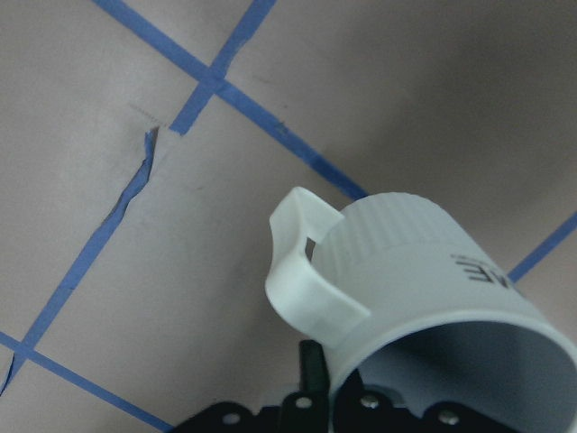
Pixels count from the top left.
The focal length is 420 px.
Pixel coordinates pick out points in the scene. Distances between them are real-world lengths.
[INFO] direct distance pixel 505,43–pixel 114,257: 305 mm
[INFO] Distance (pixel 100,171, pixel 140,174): 27 mm
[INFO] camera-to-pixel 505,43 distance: 266 mm
